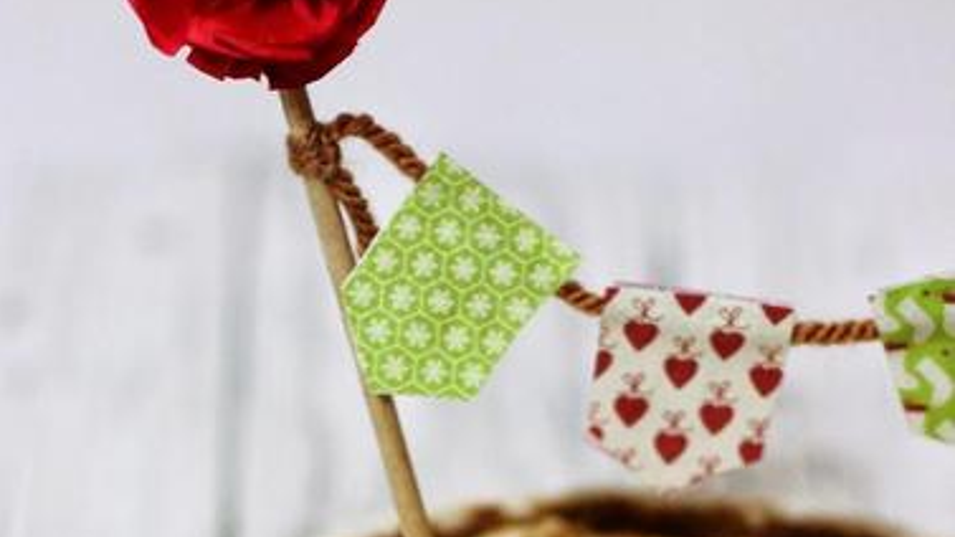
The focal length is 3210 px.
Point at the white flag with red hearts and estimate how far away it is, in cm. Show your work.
Pixel: (687, 381)
Opposite edges: (609, 452), (773, 302)
Apparent size = sqrt((773 - 609)^2 + (452 - 302)^2) = 222 px
True size: about 2.6 cm
Depth = focal length * true size / apparent size = 3210 * 2.6 / 222 = 37.6 cm
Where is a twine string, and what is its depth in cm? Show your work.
Pixel: (409, 163)
Opposite edges: (287, 143), (875, 340)
Apparent size = sqrt((875 - 287)^2 + (340 - 143)^2) = 620 px
True size: about 7.1 cm
Depth = focal length * true size / apparent size = 3210 * 7.1 / 620 = 36.8 cm
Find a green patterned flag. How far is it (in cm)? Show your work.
Pixel: (449, 287)
Opposite edges: (373, 391), (507, 203)
Apparent size = sqrt((507 - 373)^2 + (391 - 203)^2) = 231 px
True size: about 2.6 cm
Depth = focal length * true size / apparent size = 3210 * 2.6 / 231 = 36.1 cm
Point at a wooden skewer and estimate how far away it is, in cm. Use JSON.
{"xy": [391, 452], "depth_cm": 38.0}
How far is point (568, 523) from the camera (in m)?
0.441
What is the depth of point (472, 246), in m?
0.366
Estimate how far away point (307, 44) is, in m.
0.346
